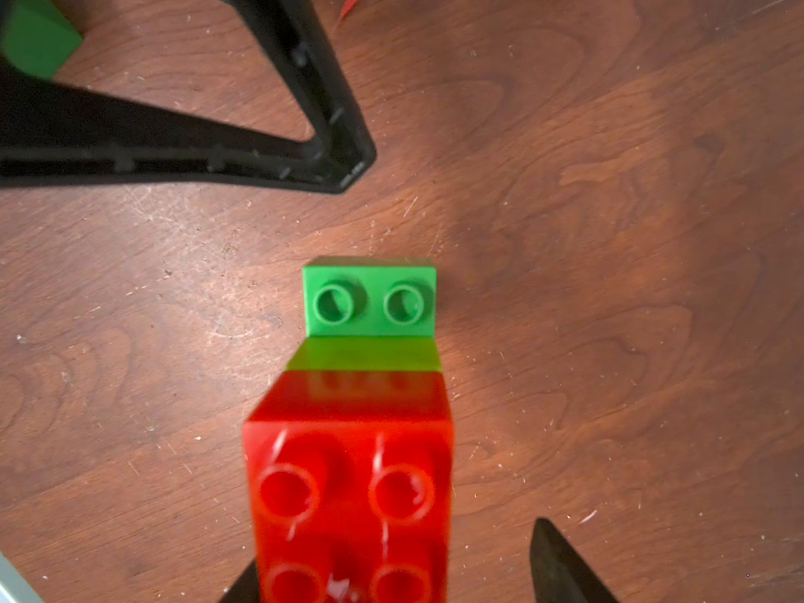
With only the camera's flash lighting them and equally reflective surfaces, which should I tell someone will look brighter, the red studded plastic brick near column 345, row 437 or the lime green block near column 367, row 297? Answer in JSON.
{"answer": "the red studded plastic brick"}
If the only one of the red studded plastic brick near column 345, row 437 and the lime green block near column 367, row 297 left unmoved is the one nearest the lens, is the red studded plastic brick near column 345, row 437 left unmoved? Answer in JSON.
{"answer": "yes"}
